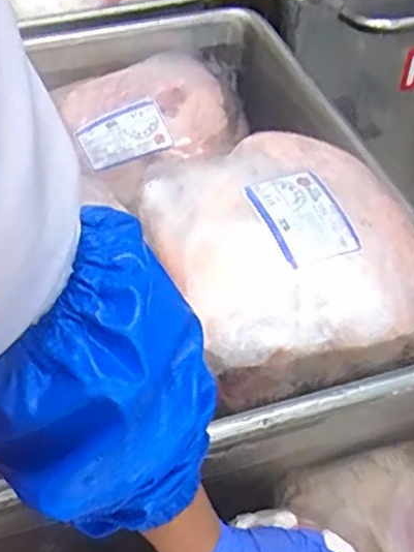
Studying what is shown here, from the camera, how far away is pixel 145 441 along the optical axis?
0.341 m

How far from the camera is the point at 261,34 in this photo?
1.008m

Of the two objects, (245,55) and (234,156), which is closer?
(234,156)

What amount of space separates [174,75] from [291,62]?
15.5 centimetres

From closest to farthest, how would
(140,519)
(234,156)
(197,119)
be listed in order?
1. (140,519)
2. (234,156)
3. (197,119)

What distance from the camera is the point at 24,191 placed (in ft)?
0.834

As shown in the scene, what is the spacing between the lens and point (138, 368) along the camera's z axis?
305 millimetres

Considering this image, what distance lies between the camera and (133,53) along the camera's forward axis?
3.272 feet

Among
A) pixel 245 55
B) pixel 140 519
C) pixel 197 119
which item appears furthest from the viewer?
pixel 245 55

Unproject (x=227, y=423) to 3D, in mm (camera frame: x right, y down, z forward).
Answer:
(16, 115, 518)

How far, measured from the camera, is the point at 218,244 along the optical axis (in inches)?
25.43

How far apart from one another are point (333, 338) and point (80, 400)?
359 mm

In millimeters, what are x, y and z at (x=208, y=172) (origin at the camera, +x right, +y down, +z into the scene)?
(0, -102, 717)

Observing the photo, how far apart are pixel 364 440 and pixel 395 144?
137.5cm

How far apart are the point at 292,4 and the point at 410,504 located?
34.23 inches

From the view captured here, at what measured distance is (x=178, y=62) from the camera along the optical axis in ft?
3.104

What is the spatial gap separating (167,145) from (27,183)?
62.2 centimetres

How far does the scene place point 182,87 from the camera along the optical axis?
0.911 metres

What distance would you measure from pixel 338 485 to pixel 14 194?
42.3 centimetres

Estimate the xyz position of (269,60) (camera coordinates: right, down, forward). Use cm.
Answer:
(8.5, -28.8, 99.1)

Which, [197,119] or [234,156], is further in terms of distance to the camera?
[197,119]

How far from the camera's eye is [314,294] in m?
0.620
